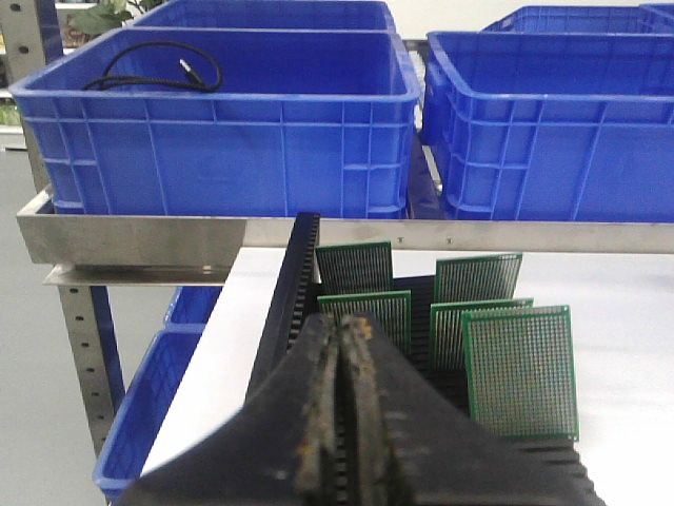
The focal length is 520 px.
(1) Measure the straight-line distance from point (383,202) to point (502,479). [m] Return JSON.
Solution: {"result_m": 0.542}
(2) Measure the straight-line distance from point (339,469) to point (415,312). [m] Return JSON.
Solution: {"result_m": 0.343}
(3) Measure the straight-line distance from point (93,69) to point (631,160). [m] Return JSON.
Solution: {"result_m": 0.661}
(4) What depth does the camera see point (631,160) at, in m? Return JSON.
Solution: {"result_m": 0.559}
